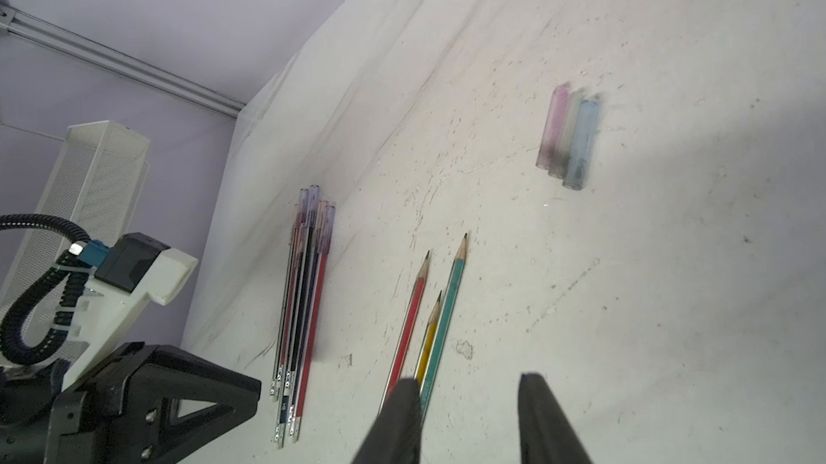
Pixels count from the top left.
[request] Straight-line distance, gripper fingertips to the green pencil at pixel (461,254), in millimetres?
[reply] 156 mm
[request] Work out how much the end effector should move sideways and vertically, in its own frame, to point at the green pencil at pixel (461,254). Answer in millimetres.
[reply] left: 3 mm; down: 66 mm
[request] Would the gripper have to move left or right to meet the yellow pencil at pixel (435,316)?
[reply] left
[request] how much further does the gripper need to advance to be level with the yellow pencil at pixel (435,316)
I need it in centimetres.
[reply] 12.6 cm
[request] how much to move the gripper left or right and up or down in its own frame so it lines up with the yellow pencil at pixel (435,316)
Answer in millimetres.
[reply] left: 21 mm; down: 101 mm
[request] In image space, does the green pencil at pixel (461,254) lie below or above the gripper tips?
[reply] above
